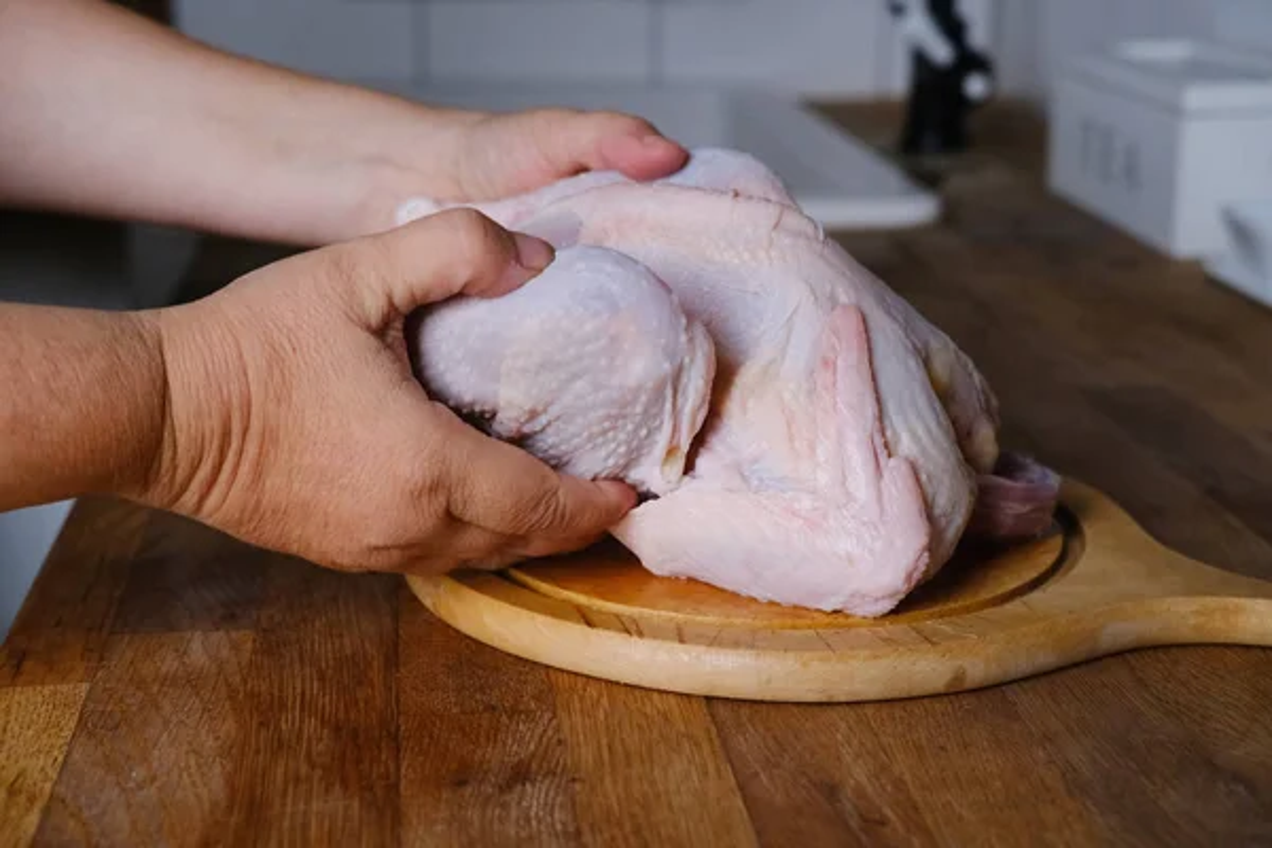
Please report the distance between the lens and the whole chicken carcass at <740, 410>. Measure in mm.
987
